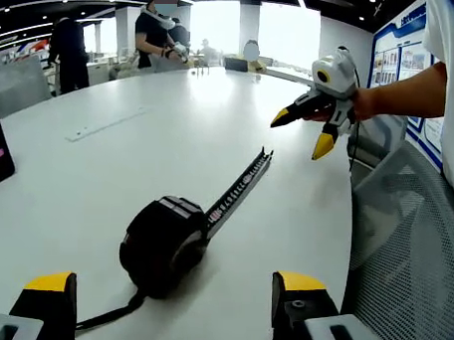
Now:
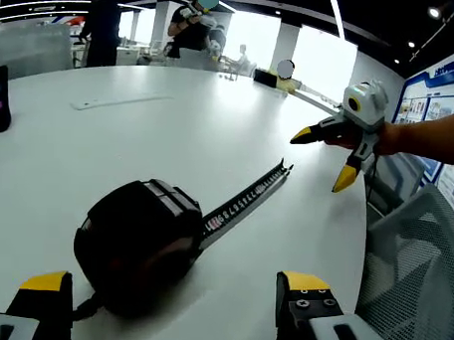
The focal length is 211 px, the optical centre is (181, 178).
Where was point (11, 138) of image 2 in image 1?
[20, 182]
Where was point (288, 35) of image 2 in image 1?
[249, 15]
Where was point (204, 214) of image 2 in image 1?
[205, 211]
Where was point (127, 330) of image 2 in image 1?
[169, 311]
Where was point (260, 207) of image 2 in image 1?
[250, 193]
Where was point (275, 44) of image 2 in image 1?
[238, 27]
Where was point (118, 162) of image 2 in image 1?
[125, 183]
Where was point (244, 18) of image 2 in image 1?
[204, 7]
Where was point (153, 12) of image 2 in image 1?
[114, 20]
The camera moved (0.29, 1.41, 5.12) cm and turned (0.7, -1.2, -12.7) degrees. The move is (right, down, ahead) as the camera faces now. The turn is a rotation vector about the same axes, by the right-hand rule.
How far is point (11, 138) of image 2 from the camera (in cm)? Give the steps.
In image 1: (20, 182)
Lens distortion: too large to triangulate
Depth by eye ≈ 27.5 cm
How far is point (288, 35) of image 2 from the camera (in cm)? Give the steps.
In image 1: (249, 15)
Lens distortion: too large to triangulate
Depth by eye ≈ 414.0 cm
